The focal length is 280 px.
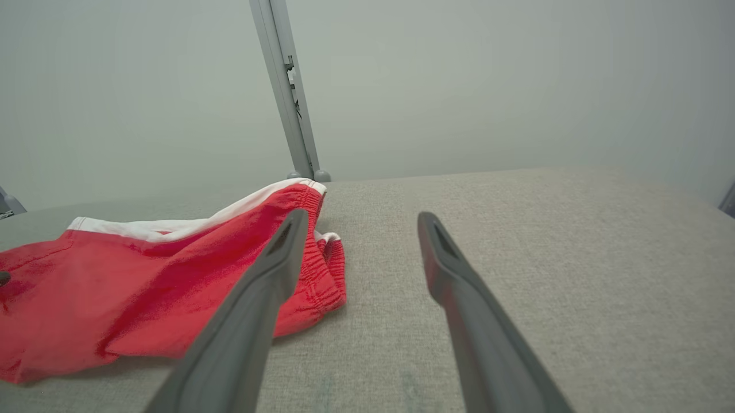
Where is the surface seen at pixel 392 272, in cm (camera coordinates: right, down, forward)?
(2.2, 5.5, 22.1)

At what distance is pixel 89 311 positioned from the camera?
17.2 centimetres

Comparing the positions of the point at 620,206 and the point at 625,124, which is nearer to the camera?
the point at 620,206

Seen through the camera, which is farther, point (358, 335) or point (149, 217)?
point (149, 217)

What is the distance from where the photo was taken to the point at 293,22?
1.687 ft

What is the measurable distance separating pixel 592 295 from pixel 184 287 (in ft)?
0.952

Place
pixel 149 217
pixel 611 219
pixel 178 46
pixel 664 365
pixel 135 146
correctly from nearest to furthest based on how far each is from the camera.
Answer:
pixel 664 365, pixel 611 219, pixel 149 217, pixel 178 46, pixel 135 146

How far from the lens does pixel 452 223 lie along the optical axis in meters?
0.268

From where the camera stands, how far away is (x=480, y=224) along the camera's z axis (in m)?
0.265

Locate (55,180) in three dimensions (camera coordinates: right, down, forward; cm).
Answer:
(-89.1, -6.5, 76.5)

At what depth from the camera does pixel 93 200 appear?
79.2 cm

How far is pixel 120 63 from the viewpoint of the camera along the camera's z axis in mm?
576

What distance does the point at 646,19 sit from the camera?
0.452m

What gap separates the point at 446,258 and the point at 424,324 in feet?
0.385

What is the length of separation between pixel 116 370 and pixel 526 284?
288 mm

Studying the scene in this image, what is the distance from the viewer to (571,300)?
0.188 meters

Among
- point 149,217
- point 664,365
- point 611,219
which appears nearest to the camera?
point 664,365

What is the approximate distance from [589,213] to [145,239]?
0.429m

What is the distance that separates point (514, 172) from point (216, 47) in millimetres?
588

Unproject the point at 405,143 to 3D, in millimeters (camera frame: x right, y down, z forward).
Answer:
(91, -135, 626)

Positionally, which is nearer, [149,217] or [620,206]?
[620,206]

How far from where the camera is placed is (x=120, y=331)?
0.540ft

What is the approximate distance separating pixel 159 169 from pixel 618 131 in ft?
3.535
